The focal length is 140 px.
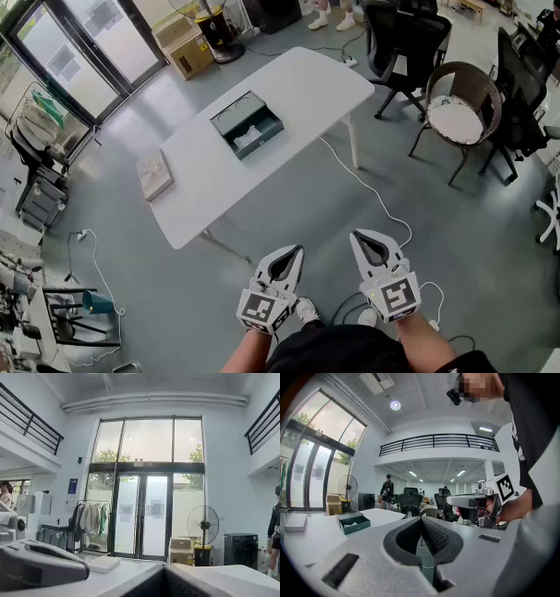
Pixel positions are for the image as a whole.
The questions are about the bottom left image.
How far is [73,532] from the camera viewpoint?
145.87 inches

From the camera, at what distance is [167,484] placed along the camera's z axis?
12.946 feet

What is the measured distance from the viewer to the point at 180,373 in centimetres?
391.9

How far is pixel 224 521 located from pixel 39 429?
20.017ft

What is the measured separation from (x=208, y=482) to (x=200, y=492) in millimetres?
398

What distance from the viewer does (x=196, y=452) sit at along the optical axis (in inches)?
159.96

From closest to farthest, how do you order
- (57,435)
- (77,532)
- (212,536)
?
(212,536) < (77,532) < (57,435)

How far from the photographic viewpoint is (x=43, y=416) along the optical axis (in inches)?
156.99

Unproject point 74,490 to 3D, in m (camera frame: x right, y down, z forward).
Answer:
(-2.048, 0.170, 4.249)

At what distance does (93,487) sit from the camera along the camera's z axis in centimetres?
446.5

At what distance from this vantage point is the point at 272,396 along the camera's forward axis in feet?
6.94

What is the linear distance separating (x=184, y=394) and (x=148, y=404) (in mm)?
1249

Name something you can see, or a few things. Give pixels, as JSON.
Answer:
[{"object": "glass doors", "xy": [145, 514]}]

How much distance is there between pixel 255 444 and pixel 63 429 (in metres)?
6.47

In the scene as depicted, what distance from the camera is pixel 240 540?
2.27 m

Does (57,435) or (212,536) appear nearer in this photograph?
(212,536)

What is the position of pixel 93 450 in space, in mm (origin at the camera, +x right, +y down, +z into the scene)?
(-1612, -1199, 4786)

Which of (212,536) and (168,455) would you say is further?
(168,455)
